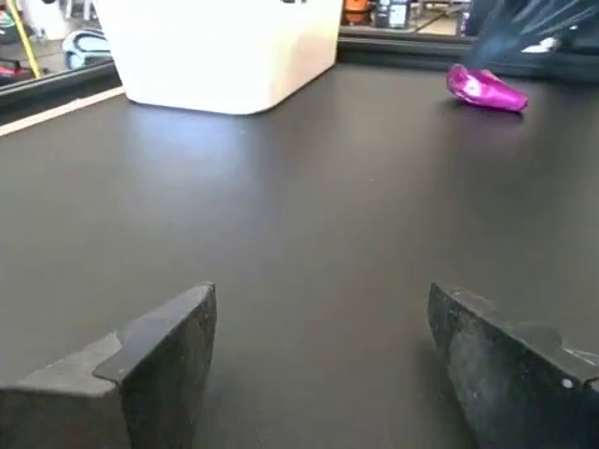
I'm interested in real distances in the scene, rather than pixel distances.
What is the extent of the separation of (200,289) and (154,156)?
0.15 meters

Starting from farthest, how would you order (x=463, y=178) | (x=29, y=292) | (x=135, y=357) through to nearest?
1. (x=463, y=178)
2. (x=29, y=292)
3. (x=135, y=357)

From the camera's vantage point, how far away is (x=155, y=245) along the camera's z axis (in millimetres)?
159

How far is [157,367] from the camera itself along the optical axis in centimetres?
6.8

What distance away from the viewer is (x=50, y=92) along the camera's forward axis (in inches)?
12.45

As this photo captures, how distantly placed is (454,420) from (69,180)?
204 millimetres

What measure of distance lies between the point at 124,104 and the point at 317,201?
0.22m

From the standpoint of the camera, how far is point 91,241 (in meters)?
0.16

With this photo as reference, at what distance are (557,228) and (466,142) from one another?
8.9cm

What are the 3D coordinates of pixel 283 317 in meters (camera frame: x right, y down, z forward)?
(-0.005, 0.029, 0.126)

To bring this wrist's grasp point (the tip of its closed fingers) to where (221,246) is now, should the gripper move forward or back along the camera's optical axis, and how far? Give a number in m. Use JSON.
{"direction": "forward", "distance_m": 0.047}

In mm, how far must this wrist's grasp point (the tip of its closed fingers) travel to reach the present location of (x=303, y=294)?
25

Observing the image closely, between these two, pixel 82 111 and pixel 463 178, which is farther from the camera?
pixel 82 111

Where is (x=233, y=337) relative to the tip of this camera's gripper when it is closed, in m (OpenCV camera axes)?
(-0.027, 0.014, 0.011)

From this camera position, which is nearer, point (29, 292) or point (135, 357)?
point (135, 357)

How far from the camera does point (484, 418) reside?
83 mm

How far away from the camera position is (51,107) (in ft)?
1.02

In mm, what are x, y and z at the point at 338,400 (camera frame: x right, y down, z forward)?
(10, 46, 104)

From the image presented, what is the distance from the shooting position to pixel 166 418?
73 mm

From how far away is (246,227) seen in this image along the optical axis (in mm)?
166

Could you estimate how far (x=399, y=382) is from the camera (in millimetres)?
109

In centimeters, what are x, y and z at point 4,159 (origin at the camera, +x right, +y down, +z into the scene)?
(-17.1, -3.8, 22.8)

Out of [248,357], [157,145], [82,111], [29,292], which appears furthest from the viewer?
[82,111]

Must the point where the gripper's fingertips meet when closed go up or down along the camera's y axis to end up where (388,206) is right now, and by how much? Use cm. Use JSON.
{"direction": "up", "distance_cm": 2.8}

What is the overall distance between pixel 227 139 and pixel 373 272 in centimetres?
14.6

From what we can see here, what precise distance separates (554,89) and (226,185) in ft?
0.92

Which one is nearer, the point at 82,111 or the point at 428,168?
the point at 428,168
